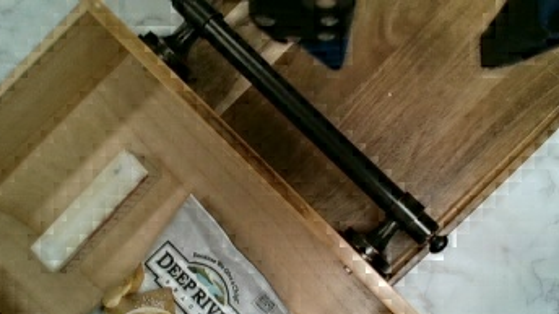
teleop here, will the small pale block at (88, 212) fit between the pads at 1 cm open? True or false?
false

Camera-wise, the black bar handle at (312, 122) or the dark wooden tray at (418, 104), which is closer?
Weighing the black bar handle at (312, 122) against the dark wooden tray at (418, 104) for camera distance, the nearer is the black bar handle.

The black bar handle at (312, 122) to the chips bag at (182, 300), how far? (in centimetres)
The black bar handle at (312, 122) and the chips bag at (182, 300) sit about 17.9 cm from each other.

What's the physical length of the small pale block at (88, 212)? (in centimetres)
Along its longest axis, the small pale block at (88, 212) measures 11.6 cm.

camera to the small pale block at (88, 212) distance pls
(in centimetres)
The camera depth at the small pale block at (88, 212) is 42.4 cm.

